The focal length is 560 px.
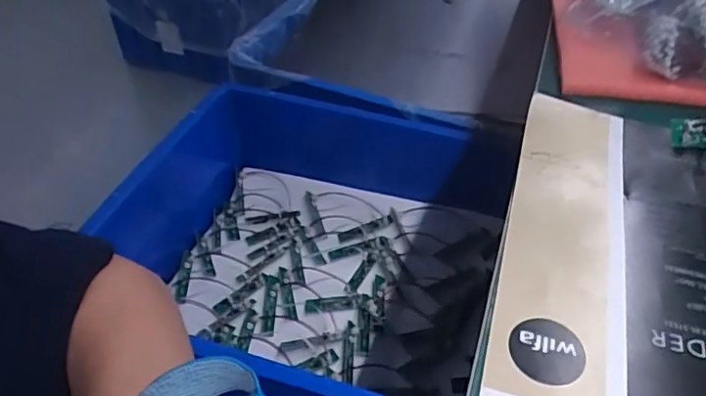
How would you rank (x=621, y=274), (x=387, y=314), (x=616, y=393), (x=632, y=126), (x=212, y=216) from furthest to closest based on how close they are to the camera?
(x=212, y=216), (x=387, y=314), (x=632, y=126), (x=621, y=274), (x=616, y=393)

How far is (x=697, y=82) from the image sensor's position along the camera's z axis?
0.501m

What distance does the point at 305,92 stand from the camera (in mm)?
871

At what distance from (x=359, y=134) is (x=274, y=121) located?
0.432 ft

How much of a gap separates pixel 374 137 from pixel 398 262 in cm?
18.6

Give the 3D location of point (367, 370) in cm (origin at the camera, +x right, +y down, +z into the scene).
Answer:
(1.8, 20.2, 65.1)

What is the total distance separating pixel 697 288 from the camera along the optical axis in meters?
0.346

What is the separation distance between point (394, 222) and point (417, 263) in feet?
0.273

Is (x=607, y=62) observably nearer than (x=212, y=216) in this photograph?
Yes

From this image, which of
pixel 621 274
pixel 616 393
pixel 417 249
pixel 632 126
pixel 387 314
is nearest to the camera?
pixel 616 393

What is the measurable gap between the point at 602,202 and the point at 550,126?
0.282ft

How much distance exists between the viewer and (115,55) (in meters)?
2.091

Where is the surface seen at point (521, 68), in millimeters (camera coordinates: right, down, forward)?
(247, -189, 825)

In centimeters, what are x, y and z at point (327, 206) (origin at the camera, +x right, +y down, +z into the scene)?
(-3.8, 1.4, 85.6)

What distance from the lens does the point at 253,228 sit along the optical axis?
2.772 ft

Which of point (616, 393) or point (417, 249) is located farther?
point (417, 249)

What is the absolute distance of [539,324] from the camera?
0.325 m

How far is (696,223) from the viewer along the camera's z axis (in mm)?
389

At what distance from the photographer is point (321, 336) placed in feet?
2.291

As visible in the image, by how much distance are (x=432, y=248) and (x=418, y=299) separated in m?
0.091

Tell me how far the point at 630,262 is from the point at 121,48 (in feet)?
6.731

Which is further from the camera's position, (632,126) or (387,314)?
(387,314)

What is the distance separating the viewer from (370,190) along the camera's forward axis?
88.3 centimetres
